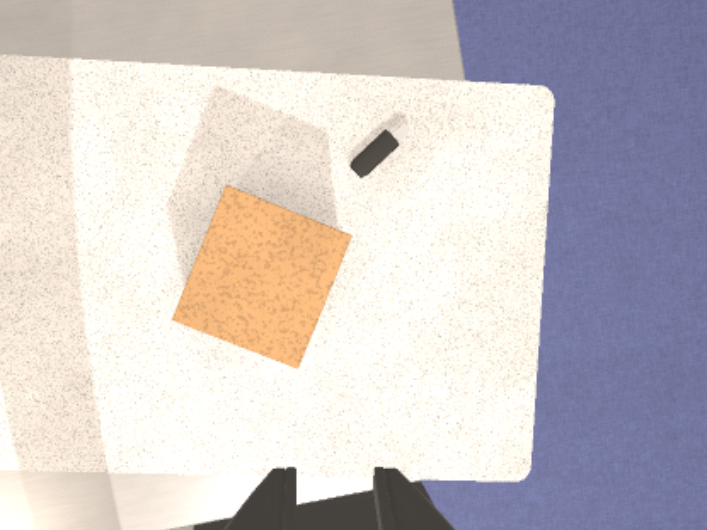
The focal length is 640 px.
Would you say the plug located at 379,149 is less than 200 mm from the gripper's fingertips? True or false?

False.

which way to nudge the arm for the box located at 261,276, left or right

left

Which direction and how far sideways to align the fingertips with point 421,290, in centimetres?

right by 9.8

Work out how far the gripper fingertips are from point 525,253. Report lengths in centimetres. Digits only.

43.5

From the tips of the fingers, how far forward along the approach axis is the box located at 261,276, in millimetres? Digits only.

272

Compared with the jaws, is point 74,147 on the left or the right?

left

